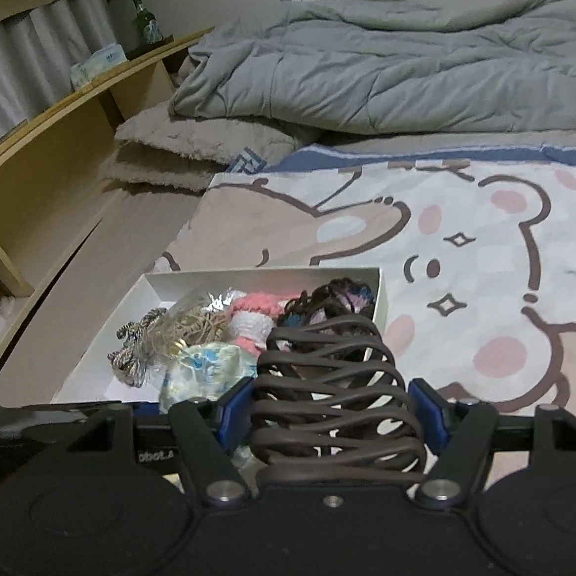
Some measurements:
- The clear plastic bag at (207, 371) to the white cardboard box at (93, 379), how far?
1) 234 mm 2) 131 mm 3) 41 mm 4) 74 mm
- 1)
